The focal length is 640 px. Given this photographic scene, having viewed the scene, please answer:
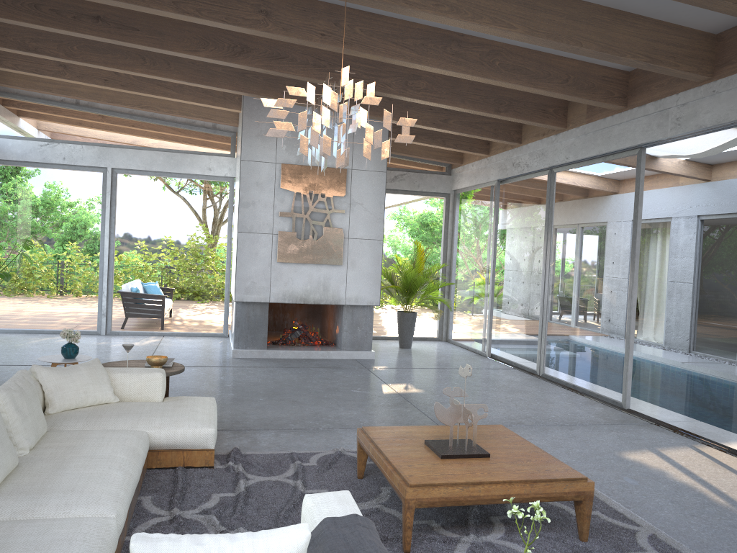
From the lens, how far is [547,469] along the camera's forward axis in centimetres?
349

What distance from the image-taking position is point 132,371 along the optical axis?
4.84 meters

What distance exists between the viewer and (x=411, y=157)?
11349 millimetres

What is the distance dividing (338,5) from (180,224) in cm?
568

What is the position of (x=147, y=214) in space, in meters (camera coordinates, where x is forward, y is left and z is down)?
(10.39, 3.60, -1.00)

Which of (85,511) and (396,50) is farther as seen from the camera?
(396,50)

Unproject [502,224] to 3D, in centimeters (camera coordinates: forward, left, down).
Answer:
(977, -204, -80)

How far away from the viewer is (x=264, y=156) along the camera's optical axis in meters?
8.68

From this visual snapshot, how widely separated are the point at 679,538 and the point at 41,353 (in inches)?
303

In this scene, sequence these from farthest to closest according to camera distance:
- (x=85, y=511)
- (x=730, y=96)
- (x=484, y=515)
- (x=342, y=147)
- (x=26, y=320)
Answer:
1. (x=26, y=320)
2. (x=730, y=96)
3. (x=484, y=515)
4. (x=342, y=147)
5. (x=85, y=511)

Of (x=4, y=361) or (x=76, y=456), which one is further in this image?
(x=4, y=361)

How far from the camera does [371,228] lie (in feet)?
29.8

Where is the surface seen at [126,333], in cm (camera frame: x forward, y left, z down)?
(1036, 393, 93)

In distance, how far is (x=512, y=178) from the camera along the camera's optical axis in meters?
9.46

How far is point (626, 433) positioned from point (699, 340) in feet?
21.9

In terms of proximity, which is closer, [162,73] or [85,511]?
[85,511]

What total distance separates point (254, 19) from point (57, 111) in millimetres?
5800

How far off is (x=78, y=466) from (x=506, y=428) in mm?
2634

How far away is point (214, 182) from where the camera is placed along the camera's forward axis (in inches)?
418

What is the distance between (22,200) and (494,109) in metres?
7.33

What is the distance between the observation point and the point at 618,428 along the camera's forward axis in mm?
5902

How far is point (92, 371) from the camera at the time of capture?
4607 millimetres

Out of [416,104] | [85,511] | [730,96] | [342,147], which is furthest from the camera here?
[416,104]
